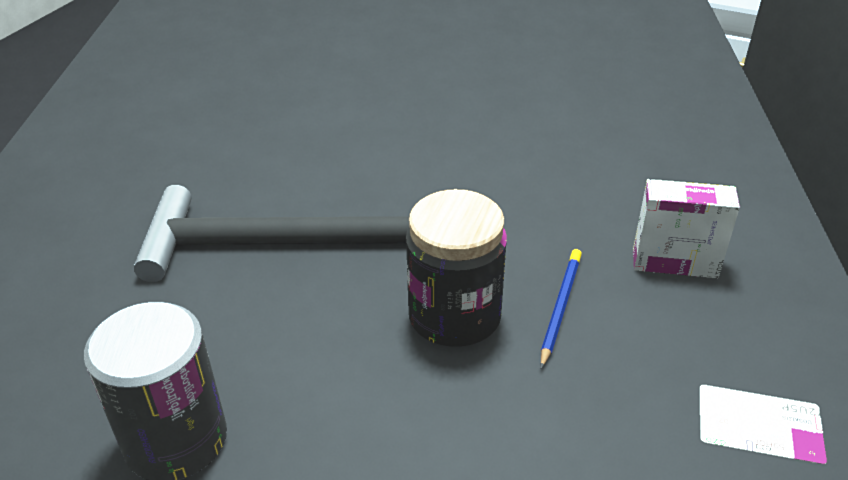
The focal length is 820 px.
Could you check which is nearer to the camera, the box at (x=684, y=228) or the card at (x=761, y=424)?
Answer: card
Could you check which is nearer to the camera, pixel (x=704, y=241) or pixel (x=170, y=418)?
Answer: pixel (x=170, y=418)
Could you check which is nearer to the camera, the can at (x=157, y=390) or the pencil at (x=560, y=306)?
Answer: can
